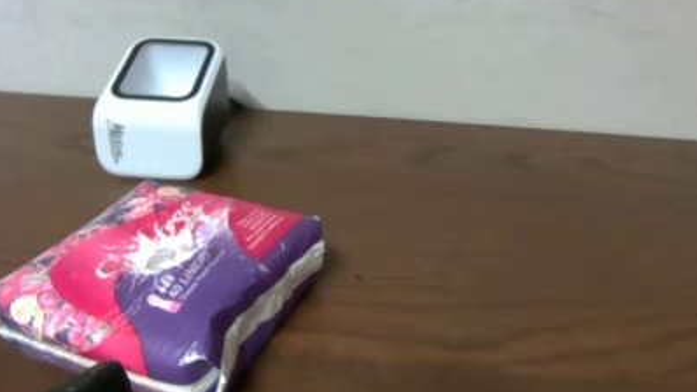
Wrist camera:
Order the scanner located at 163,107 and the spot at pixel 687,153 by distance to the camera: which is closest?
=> The scanner located at 163,107.
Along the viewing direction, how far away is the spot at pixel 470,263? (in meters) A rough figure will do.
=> About 0.39 m.
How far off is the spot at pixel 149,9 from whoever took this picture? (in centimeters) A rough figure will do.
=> About 59 cm.
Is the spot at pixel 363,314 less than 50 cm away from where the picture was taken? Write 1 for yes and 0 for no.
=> 1
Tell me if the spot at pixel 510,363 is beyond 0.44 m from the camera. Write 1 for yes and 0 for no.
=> 0
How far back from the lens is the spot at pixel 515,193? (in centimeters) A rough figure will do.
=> About 47 cm.
